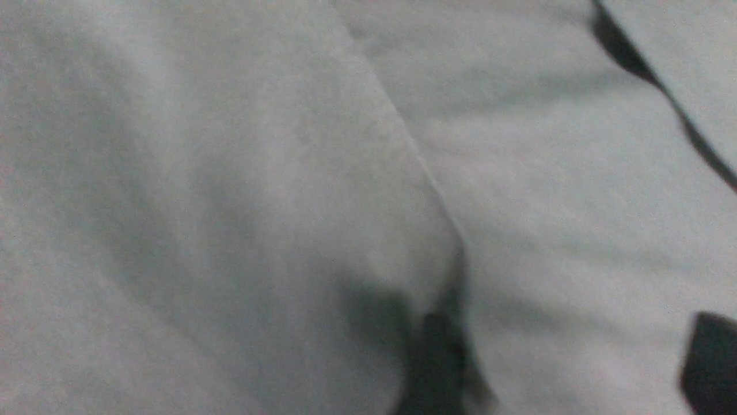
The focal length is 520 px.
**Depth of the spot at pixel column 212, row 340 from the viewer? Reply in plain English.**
Looking through the camera, the spot at pixel column 212, row 340 is about 15.0 cm away.

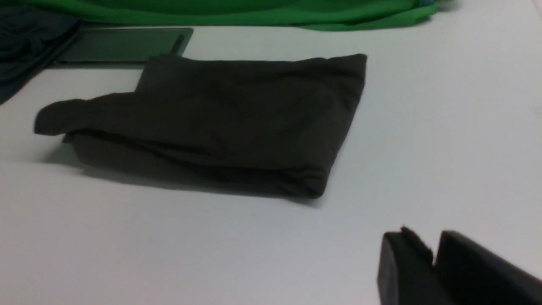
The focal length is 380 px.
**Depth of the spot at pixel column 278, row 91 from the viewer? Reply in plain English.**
Looking through the camera, the spot at pixel column 278, row 91 is about 49.5 cm away.

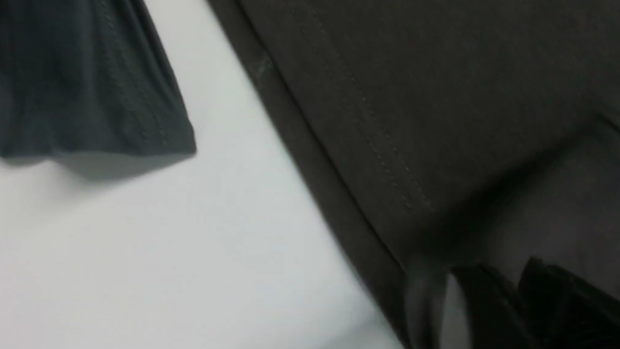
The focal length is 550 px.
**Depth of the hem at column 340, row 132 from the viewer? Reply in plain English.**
Looking through the camera, the hem at column 340, row 132 is about 18.5 cm away.

